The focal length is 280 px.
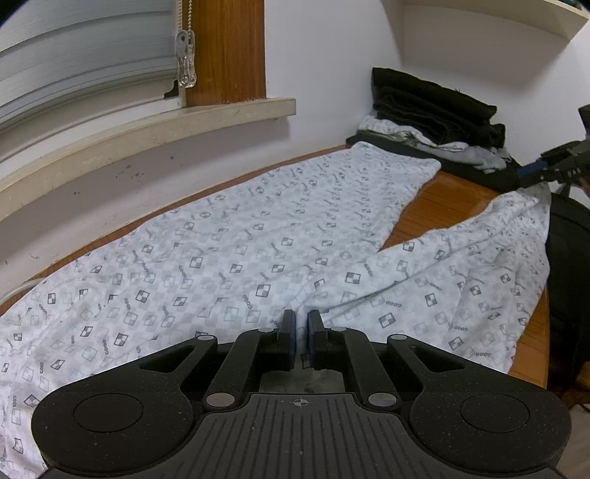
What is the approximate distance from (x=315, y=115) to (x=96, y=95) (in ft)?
1.279

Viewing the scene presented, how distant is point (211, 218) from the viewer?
0.275m

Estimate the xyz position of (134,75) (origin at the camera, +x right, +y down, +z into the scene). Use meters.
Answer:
(-0.235, -0.241, 0.272)

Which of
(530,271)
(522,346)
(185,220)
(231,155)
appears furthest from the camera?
(231,155)

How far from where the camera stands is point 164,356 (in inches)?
2.98

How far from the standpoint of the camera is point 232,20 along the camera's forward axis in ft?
0.877

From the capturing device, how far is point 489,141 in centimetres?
50.6

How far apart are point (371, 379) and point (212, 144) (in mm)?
368

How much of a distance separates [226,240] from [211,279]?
52mm

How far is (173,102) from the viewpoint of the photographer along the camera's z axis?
0.359 m

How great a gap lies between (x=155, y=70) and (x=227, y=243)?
0.295 m

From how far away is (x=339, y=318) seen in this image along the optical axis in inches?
6.22

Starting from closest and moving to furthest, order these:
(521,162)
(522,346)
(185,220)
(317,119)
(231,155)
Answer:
(522,346)
(185,220)
(231,155)
(317,119)
(521,162)

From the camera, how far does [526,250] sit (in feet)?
0.705

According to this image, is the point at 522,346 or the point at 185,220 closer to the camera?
the point at 522,346

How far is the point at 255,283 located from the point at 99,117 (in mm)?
337

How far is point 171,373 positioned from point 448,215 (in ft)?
1.079

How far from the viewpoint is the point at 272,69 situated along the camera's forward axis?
36.9 centimetres

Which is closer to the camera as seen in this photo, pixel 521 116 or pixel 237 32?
pixel 237 32

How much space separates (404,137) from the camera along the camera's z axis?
0.537 meters

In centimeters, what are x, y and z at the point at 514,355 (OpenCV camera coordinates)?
(14.2, 7.2, 13.5)

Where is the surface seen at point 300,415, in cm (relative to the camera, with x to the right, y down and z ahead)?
(-0.1, 3.7, 5.4)

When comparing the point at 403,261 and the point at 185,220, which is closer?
the point at 403,261
